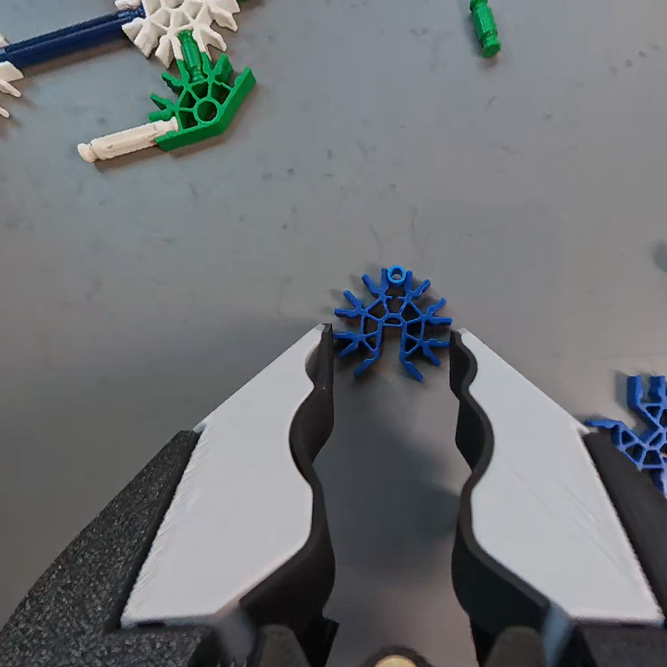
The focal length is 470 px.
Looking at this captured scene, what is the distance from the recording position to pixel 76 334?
170mm

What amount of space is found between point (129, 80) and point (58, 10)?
34mm

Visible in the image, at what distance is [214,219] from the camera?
169 mm

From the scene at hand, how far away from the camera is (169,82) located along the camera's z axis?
17.0 centimetres

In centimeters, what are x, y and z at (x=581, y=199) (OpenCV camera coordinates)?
(8.2, -4.3, 15.2)

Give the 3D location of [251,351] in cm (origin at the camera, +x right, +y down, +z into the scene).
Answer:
(-2.6, 0.7, 16.1)

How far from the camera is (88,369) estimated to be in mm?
168

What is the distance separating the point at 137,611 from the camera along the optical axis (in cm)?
6.3

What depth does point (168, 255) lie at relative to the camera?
0.556ft

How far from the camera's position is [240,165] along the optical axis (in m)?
0.170

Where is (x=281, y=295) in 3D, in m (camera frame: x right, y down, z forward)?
(-0.016, -0.011, 0.162)

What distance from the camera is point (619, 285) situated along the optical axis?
0.146 metres

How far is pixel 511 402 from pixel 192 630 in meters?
0.072

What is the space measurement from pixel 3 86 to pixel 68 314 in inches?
3.03

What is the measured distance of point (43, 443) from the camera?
167 millimetres
